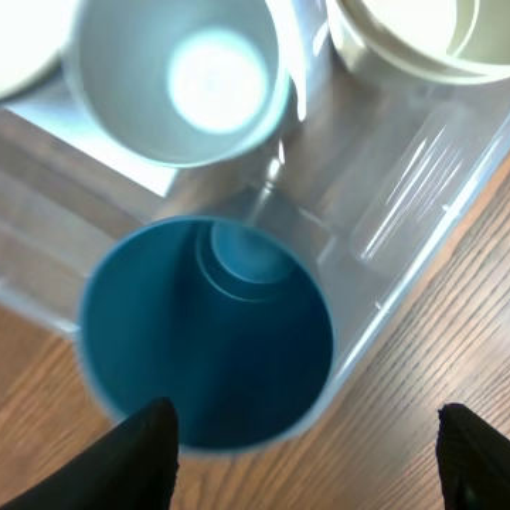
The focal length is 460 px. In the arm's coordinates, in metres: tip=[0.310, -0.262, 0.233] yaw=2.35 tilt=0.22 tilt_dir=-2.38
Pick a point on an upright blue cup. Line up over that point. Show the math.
Upright blue cup: pixel (208, 333)
Where the gripper would land: (310, 224)
Gap right in the image ≈ -0.056 m
Gap up in the image ≈ -0.048 m
Image right, in the arm's axes = (cos(yaw), sin(yaw)) = (cos(2.35), sin(2.35)) = (-0.703, 0.711)
Image up, in the arm's axes = (-sin(yaw), cos(yaw)) = (-0.711, -0.703)
Move = gap right · image right + gap up · image up = -0.056 · (-0.703, 0.711) + (-0.048) · (-0.711, -0.703) = (0.073, -0.006) m
Target = tip + move = (0.310, -0.262) + (0.073, -0.006) = (0.383, -0.268) m
Distance to move = √(0.073² + (-0.006)²) = 0.073 m
Lined up to begin with (within 0.02 m)? 0.073 ≥ 0.02, so no
